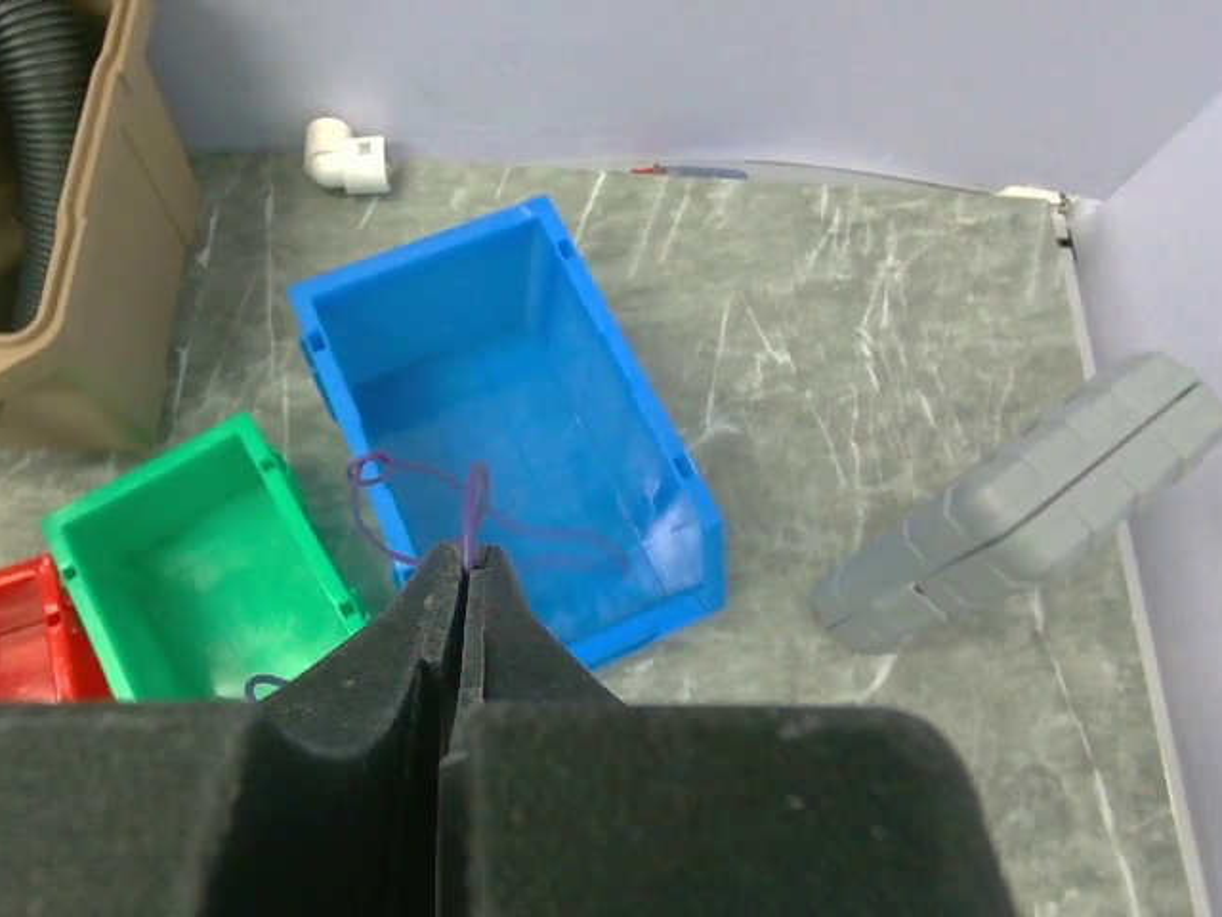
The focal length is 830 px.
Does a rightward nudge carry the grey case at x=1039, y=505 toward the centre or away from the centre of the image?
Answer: away from the centre
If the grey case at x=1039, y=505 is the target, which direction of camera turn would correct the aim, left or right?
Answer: right
